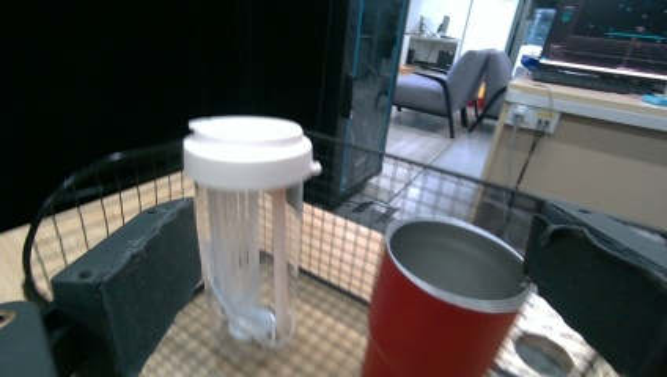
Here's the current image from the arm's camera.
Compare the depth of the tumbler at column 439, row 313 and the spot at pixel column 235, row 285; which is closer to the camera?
The tumbler at column 439, row 313.
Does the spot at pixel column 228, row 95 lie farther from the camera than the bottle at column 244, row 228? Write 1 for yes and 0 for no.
1
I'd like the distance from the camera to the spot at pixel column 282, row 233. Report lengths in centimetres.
Roughly 23.0 centimetres.
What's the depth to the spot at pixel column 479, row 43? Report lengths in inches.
Roughly 162.7 inches.
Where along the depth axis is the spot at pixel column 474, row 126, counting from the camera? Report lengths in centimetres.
Roughly 322.1 centimetres.
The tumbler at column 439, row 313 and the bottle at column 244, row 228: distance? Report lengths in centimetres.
Roughly 12.5 centimetres.
